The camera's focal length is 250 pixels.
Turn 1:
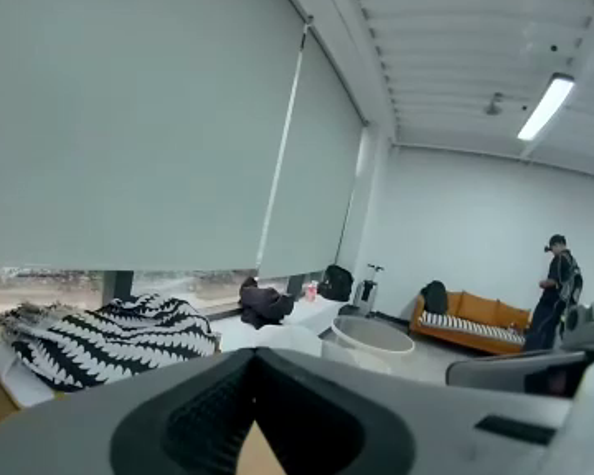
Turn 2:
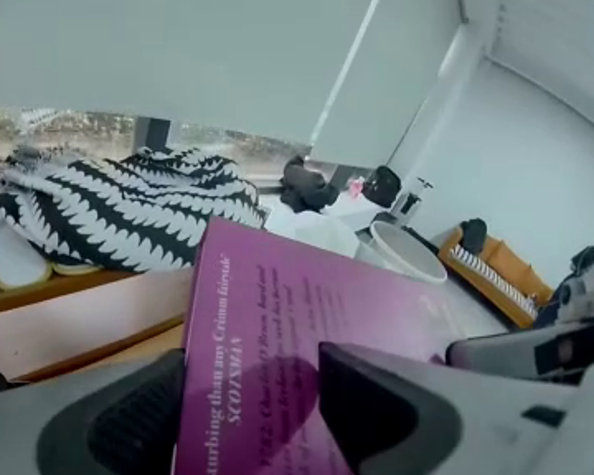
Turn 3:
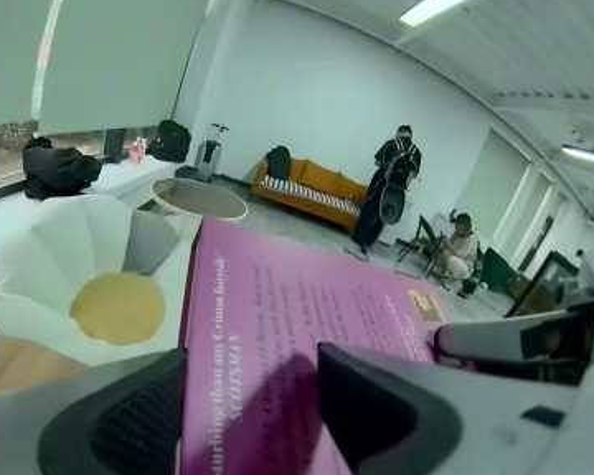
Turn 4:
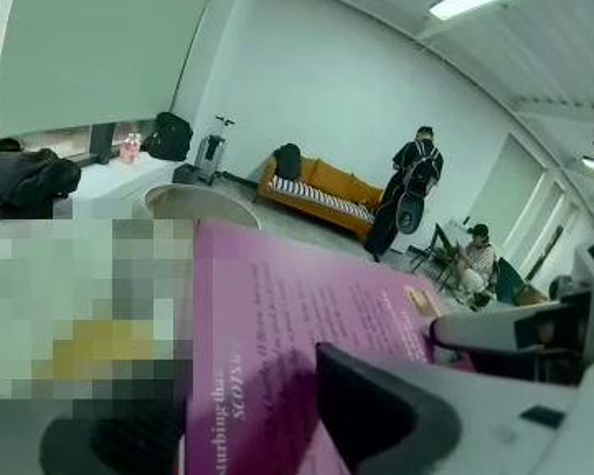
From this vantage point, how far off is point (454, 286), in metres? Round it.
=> 3.2
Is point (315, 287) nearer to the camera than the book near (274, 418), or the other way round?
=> book near (274, 418)
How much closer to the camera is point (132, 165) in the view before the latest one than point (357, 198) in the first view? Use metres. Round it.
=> 1.5
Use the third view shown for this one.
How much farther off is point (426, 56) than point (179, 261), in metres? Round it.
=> 1.9
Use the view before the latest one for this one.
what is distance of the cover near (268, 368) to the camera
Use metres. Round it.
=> 0.1
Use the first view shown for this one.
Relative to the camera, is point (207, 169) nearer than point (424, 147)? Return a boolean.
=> True
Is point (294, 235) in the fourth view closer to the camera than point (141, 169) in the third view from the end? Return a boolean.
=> False
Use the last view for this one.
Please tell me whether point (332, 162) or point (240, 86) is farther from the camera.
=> point (332, 162)
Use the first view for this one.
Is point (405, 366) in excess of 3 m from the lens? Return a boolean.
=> False
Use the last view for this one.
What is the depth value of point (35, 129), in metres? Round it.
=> 0.6
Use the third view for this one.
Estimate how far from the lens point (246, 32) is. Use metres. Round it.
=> 2.7
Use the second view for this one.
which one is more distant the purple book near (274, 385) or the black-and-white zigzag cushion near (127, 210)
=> black-and-white zigzag cushion
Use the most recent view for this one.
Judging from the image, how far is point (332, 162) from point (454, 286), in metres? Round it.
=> 2.3
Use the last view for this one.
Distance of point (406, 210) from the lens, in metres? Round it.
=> 2.7
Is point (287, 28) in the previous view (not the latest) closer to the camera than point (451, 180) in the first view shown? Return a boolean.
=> True
